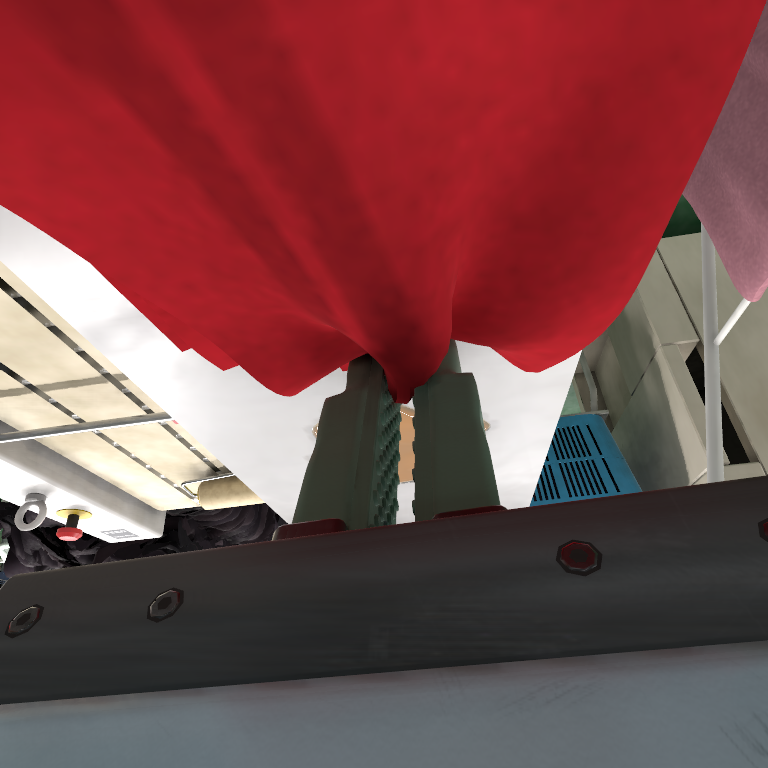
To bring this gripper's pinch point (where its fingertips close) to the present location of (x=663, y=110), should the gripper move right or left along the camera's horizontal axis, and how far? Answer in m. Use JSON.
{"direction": "right", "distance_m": 0.033}

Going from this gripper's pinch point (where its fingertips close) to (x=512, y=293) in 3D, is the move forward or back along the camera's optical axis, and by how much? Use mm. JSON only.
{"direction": "back", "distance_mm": 43}

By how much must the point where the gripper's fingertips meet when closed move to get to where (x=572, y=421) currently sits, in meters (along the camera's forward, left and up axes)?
(1.527, -0.610, -0.130)

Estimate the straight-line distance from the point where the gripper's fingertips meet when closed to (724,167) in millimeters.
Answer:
461

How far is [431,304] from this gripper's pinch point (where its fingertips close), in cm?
5.6

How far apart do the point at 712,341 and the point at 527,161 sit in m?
0.550

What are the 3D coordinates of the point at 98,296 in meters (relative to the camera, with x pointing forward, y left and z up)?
(0.132, 0.073, 0.022)

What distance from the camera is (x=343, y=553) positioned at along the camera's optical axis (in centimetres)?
6.5

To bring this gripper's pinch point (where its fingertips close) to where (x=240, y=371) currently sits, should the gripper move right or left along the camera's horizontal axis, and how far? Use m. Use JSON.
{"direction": "left", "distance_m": 0.053}

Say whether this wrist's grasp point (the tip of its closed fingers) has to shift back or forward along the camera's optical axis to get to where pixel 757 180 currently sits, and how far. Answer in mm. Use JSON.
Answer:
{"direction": "forward", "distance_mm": 269}

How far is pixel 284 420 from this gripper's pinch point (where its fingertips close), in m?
0.066

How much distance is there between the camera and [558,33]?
65mm

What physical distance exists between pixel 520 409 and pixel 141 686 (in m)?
0.169

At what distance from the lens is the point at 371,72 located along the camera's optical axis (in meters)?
0.064

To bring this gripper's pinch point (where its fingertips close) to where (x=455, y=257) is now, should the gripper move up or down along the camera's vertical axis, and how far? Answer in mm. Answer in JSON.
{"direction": "up", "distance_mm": 17}

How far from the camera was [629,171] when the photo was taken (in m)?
0.083

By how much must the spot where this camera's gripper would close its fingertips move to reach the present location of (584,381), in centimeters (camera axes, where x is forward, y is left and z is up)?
(226.4, -93.8, 0.5)

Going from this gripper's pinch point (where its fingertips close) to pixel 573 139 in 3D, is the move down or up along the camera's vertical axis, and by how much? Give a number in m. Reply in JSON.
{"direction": "up", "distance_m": 0.031}

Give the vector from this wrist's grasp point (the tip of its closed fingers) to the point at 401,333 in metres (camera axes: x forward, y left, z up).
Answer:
(-0.052, 0.004, 0.003)
